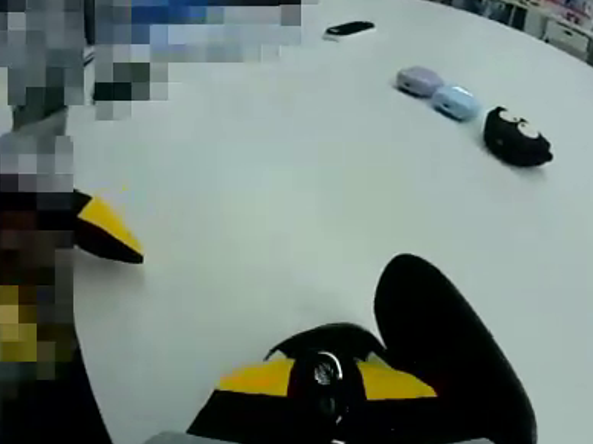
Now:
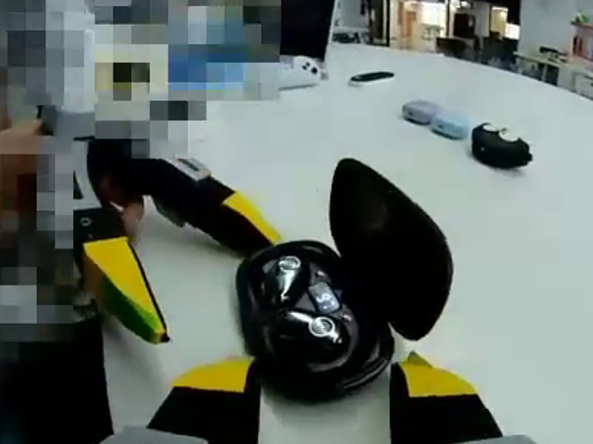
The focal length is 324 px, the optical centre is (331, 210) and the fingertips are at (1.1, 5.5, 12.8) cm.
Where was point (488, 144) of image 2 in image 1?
[507, 137]
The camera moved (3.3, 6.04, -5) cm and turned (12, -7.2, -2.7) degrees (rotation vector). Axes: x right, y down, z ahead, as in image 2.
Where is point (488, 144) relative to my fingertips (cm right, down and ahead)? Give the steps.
Same point in image 1: (507, 137)
Lens distortion: too large to triangulate
Depth by eye ≈ 29.2 cm
Right of the camera ≈ 15.7 cm
Down from the camera ≈ -6.6 cm
From the fingertips = (right, down, depth) - fingertips = (15.7, -6.6, 29.2) - (1.1, 5.5, 12.8) = (14.6, -12.1, 16.4) cm
Would the fingertips close on that exact spot? no
